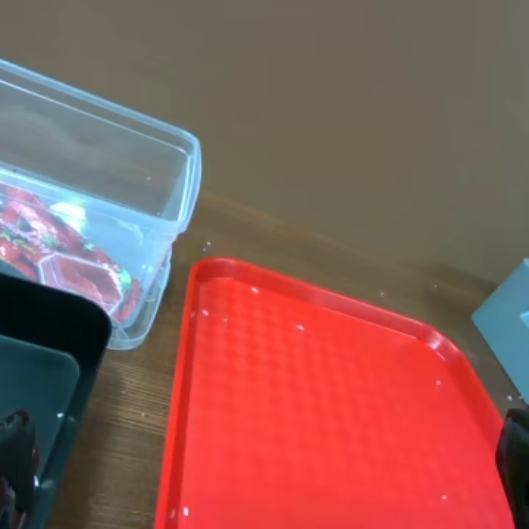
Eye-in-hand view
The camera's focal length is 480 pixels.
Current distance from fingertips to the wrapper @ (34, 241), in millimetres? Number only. 281
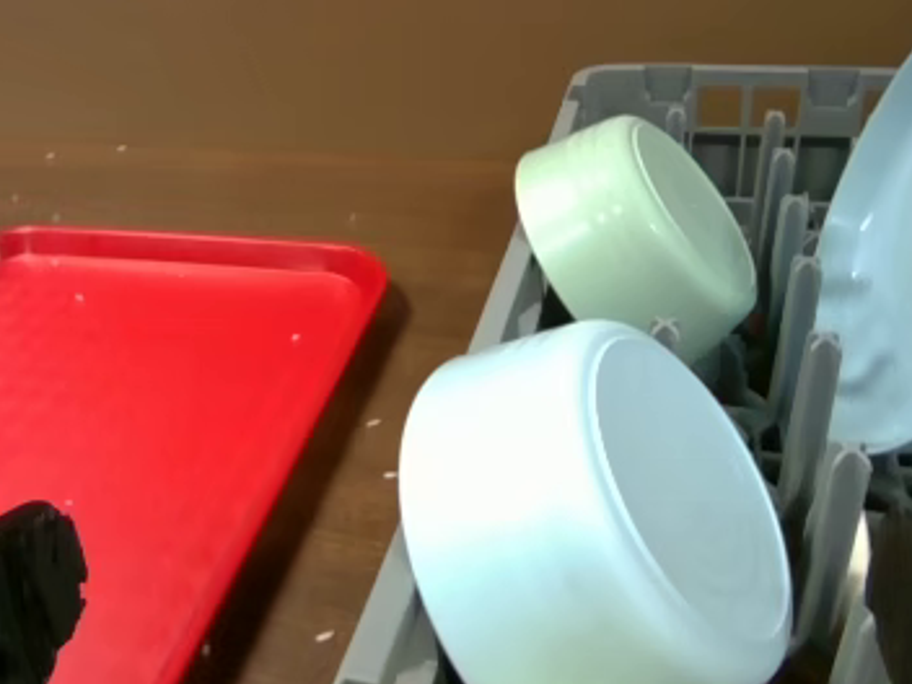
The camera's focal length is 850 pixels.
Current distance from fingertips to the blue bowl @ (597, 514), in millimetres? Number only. 111
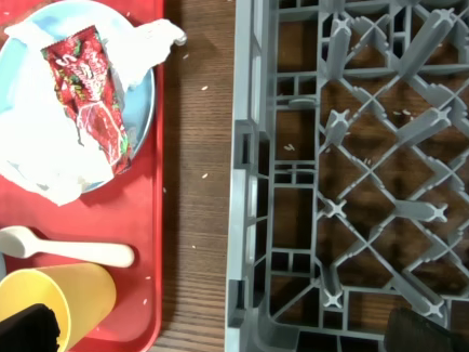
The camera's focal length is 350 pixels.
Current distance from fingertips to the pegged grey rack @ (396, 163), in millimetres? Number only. 238
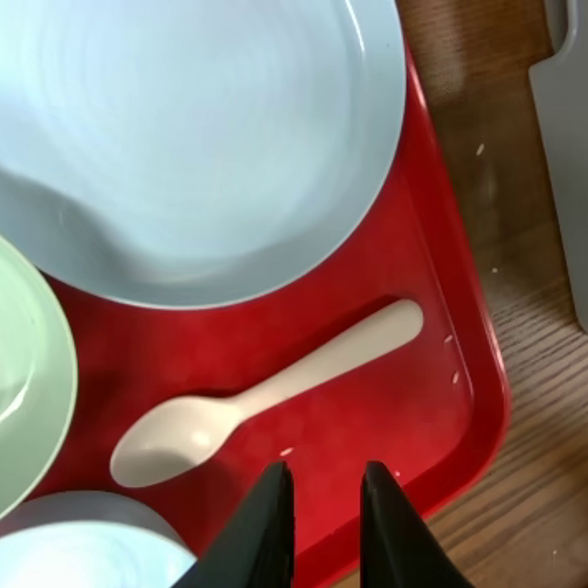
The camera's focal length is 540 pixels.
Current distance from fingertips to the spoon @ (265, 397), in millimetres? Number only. 151
